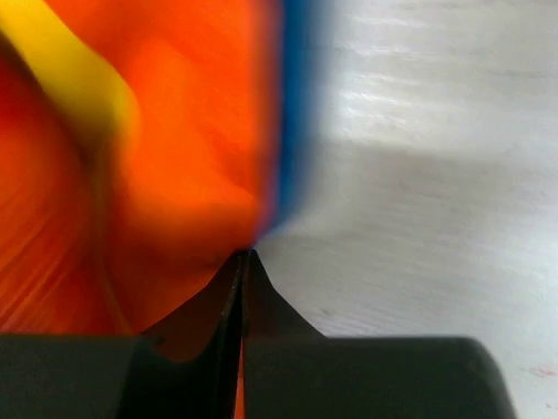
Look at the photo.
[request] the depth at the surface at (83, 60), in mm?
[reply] ~123 mm
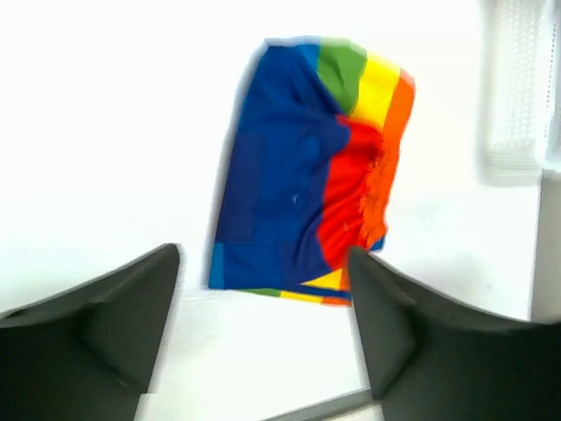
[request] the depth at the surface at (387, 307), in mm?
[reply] ~93 mm
